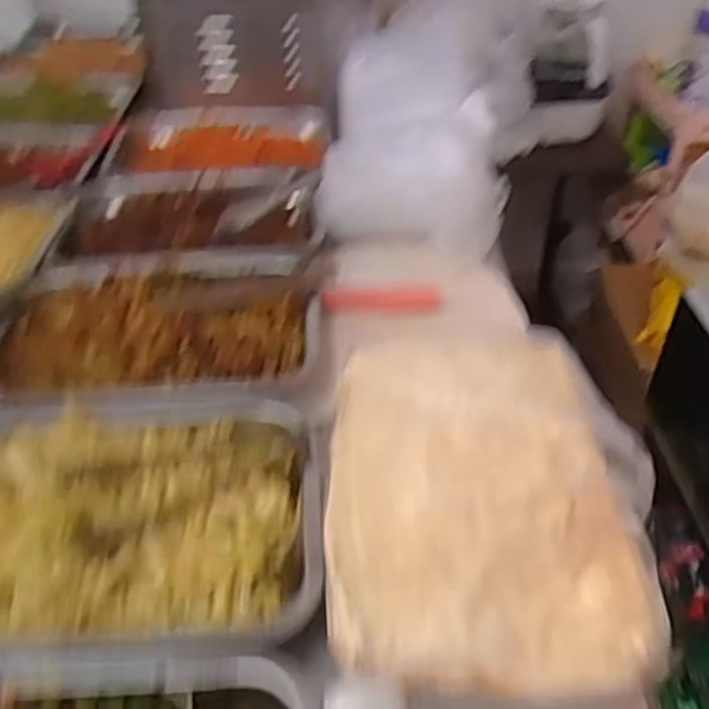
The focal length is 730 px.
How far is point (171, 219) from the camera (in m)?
0.822
